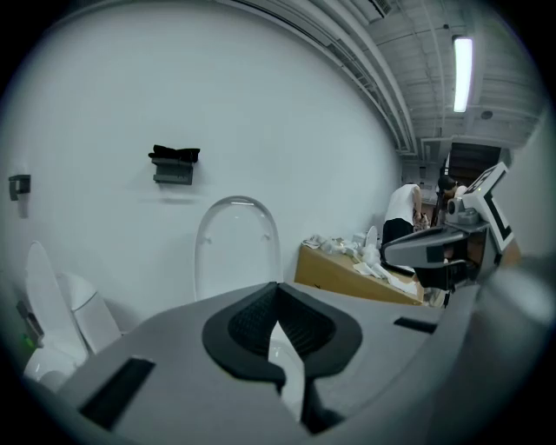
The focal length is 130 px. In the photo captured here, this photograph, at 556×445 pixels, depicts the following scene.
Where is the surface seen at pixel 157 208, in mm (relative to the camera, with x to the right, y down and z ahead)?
(-546, -55, 477)

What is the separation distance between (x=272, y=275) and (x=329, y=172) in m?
0.927

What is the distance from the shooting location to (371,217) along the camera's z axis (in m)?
1.699

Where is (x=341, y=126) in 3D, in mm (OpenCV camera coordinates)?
(640, -924, 1048)

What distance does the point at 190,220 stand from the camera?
1.862 feet

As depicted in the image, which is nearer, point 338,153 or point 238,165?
point 238,165

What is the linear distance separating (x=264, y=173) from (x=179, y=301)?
0.893 meters

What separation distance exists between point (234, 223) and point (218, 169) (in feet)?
0.988

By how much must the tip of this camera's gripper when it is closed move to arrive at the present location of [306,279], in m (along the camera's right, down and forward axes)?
(0.208, 0.383, 0.791)

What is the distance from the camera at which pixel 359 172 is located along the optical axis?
4.326 feet

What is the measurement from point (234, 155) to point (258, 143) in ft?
0.513

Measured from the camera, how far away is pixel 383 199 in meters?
1.944

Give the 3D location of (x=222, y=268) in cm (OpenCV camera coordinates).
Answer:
(-21.9, 19.9, 49.2)

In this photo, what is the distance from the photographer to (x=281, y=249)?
2.955ft

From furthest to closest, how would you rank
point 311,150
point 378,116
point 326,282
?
point 378,116
point 311,150
point 326,282

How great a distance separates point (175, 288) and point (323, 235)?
3.756ft

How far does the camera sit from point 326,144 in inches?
38.01

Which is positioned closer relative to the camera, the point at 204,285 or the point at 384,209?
the point at 204,285

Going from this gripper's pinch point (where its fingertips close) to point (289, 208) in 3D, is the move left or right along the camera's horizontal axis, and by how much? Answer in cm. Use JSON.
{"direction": "right", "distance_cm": 7.9}

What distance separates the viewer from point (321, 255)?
83.0cm

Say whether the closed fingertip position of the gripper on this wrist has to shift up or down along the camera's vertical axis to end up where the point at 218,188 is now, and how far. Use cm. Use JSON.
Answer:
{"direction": "up", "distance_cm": 21.4}

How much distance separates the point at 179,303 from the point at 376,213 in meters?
2.558

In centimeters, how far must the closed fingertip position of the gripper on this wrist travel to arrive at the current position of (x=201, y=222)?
42.6

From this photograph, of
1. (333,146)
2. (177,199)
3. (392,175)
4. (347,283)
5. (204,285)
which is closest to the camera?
(204,285)

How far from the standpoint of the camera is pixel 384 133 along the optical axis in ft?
5.732

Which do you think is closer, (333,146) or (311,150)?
(311,150)

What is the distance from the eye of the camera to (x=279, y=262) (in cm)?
59.7
